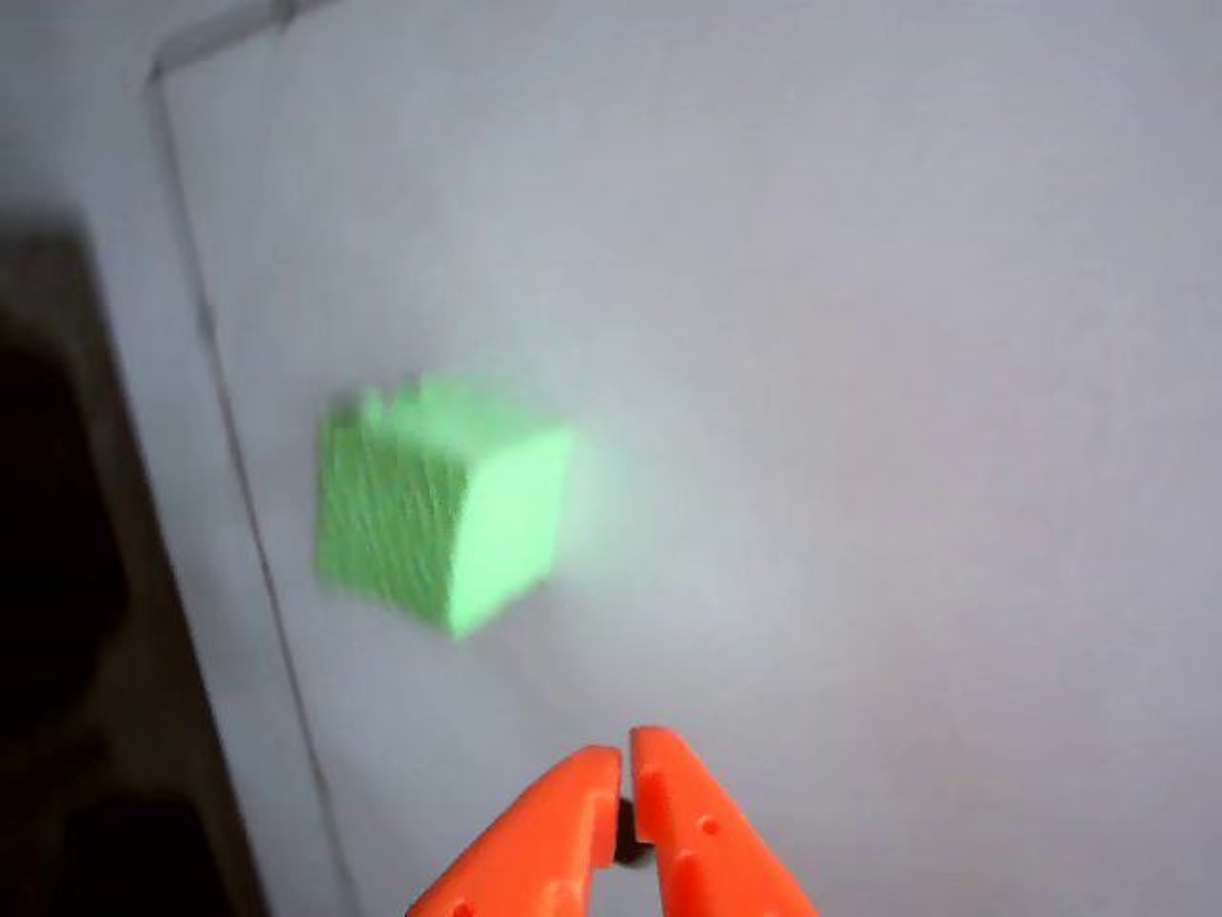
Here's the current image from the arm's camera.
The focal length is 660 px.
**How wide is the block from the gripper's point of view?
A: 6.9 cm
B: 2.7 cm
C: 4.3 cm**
C

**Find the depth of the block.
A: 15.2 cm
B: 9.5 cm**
B

